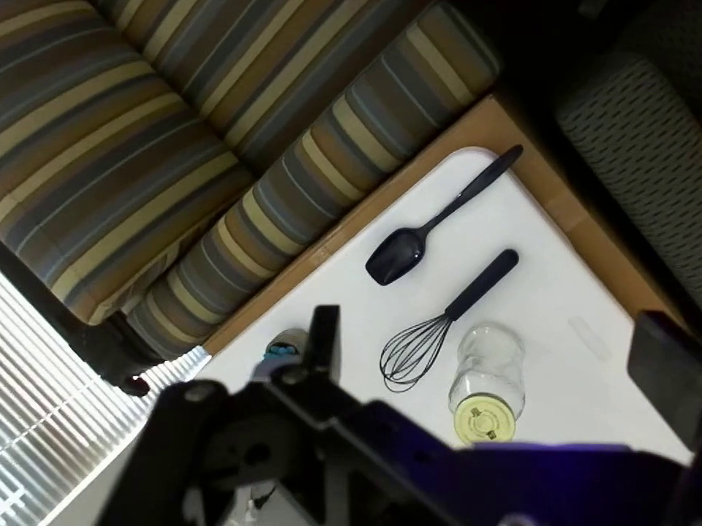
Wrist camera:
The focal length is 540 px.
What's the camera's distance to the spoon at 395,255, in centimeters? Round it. 71 cm, roughly.
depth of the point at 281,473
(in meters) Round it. Approximately 0.12 m.
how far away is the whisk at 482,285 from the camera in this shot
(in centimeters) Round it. I'd estimate 69 cm.
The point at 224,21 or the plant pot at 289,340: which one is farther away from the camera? The point at 224,21 is more distant.
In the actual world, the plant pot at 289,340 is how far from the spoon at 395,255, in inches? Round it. It comes to 9 in.
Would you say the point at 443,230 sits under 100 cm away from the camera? Yes
